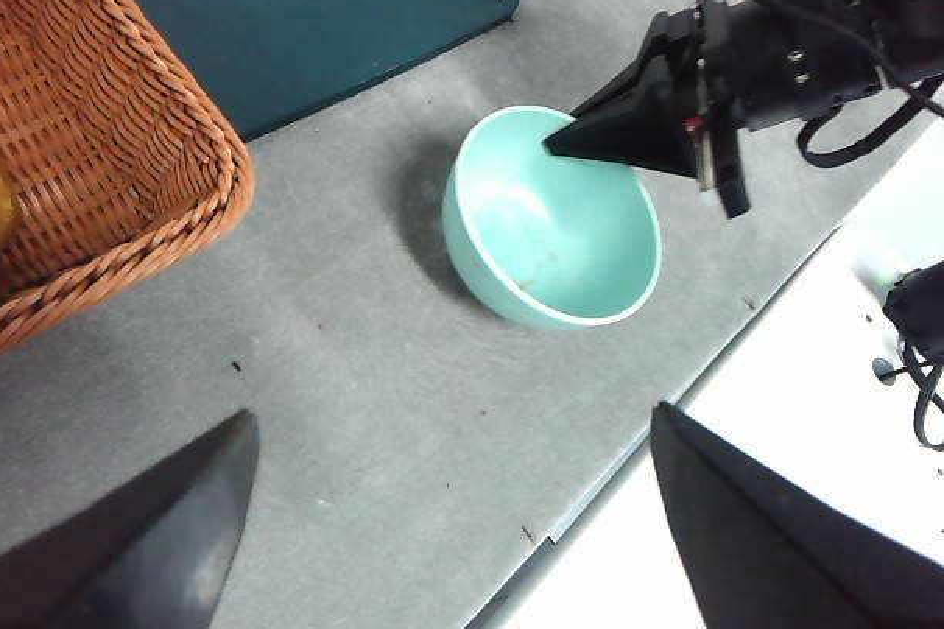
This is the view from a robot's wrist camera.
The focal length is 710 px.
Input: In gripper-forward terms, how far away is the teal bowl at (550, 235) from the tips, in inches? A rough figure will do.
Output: 11 inches.
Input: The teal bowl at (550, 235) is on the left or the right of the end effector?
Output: Right.
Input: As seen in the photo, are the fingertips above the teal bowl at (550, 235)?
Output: No.
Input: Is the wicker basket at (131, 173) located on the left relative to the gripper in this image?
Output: Yes.
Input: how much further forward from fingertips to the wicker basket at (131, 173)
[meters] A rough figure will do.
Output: 0.21 meters.
